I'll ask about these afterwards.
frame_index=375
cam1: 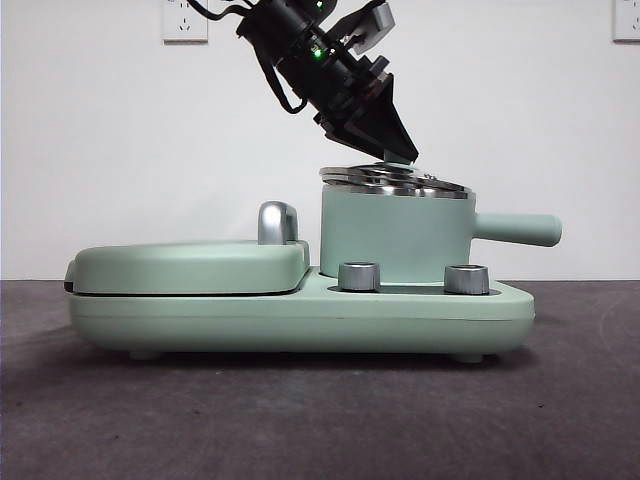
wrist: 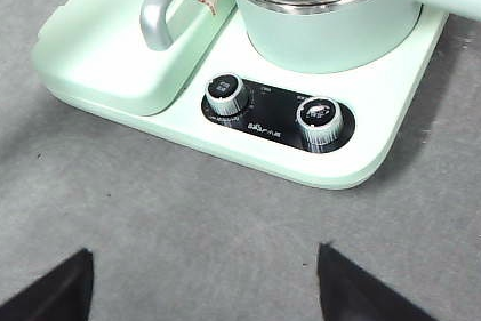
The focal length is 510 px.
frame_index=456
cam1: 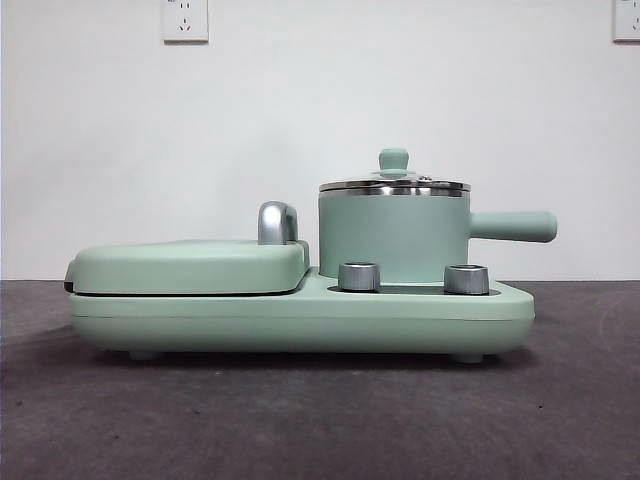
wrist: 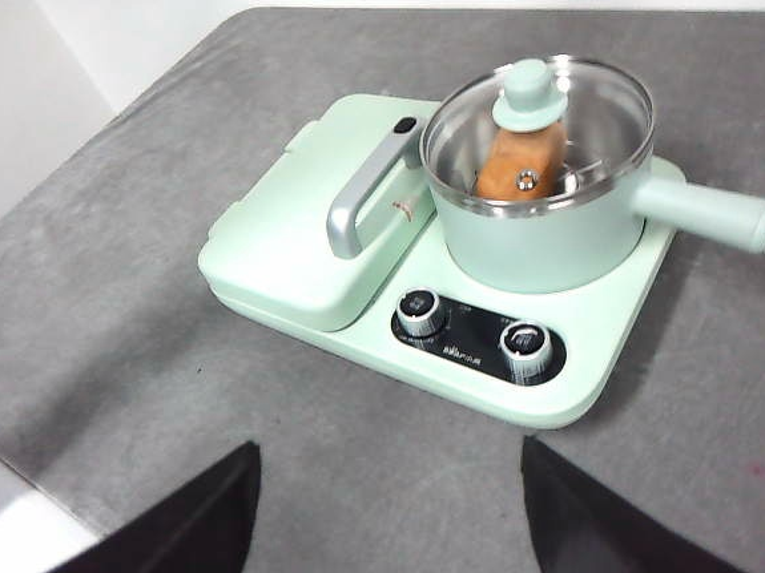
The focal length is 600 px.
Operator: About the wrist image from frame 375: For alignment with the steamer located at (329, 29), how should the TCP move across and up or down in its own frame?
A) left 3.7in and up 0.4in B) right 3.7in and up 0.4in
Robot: B
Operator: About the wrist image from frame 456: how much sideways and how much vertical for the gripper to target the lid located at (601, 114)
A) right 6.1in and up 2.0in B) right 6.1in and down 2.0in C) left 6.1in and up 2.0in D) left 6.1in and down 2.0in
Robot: A
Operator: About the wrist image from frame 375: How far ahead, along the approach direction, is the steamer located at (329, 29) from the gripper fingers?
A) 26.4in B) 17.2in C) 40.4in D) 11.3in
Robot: D
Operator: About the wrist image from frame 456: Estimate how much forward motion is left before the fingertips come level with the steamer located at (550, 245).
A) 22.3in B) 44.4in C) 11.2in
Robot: C
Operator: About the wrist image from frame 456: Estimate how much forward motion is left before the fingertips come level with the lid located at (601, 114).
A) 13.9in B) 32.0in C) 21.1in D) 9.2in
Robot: A
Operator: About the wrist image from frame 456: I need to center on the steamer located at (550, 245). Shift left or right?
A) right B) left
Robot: A
